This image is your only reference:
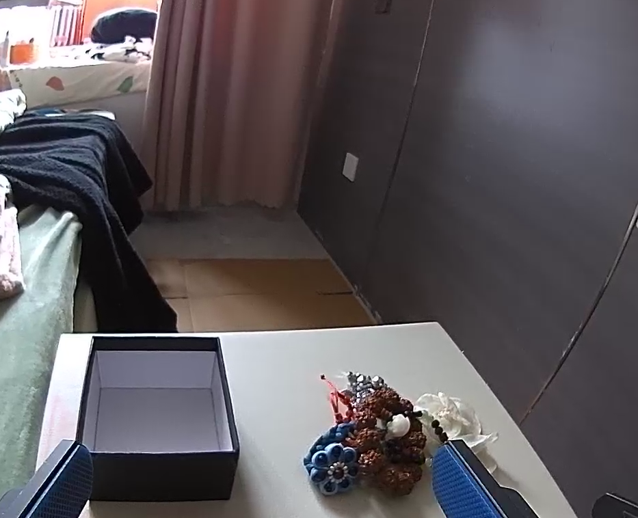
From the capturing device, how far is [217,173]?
63.84 inches

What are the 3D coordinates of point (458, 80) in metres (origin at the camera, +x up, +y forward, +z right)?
(0.437, 0.923, 0.346)

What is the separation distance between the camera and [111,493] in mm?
212

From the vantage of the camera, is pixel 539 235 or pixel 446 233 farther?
pixel 446 233

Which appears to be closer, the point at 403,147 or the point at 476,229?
the point at 476,229

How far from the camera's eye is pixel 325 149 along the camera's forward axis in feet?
5.326

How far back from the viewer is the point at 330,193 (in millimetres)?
1571

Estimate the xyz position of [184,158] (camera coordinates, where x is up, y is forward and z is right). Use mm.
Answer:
(395, 1517, -498)

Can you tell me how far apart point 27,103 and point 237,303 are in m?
1.136

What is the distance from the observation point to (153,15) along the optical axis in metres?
1.414

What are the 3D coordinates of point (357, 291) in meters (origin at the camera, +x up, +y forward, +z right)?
(-0.105, 1.379, 0.126)

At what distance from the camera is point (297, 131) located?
5.387ft

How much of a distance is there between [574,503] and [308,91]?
1561 millimetres

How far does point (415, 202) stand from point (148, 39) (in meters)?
1.217

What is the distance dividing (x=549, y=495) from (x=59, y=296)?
0.560 meters

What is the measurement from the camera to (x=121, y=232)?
0.787 metres

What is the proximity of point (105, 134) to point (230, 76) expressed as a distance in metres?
0.607

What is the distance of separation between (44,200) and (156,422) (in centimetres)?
48.8

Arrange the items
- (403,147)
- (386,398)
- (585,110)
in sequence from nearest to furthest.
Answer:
(386,398) → (585,110) → (403,147)

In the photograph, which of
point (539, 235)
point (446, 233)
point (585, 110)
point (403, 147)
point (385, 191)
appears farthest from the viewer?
point (385, 191)

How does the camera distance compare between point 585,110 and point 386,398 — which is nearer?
point 386,398

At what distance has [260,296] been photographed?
1.258m

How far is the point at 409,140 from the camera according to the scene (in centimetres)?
112.3
